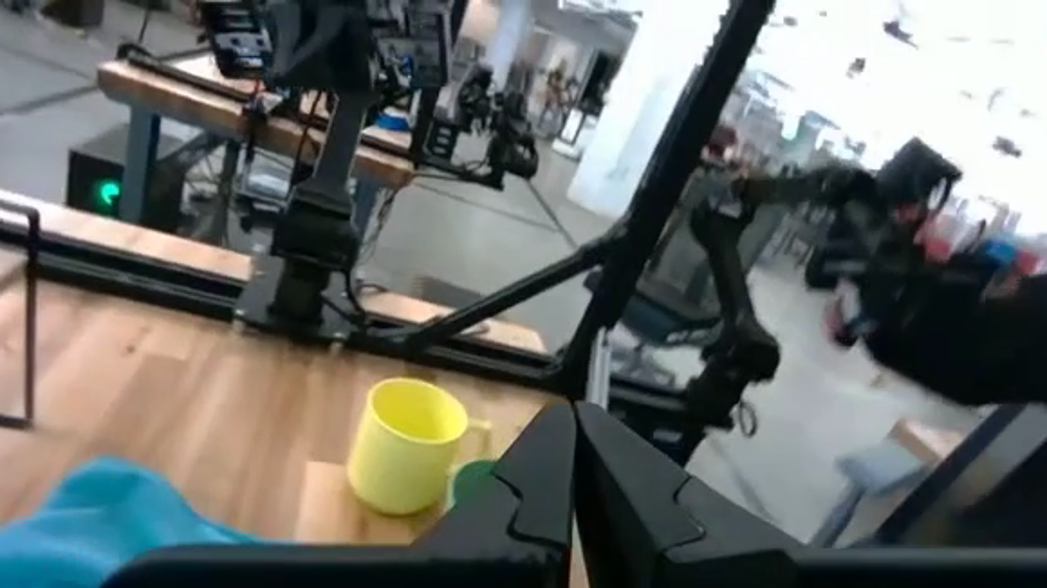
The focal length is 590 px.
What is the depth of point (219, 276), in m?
0.702
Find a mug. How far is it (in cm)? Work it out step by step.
Pixel: (412, 417)
Edges: (379, 511), (430, 382)
Size in the image = √((430 - 379)² + (511 - 382)²) = 139 px
Actual size ≈ 11.9 cm
Distance = focal length · actual size / size in the image = 590 · 11.9 / 139 = 50.5 cm
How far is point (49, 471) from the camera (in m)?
0.413
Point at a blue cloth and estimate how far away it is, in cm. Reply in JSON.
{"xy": [24, 583], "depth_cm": 31.5}
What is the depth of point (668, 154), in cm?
65.6
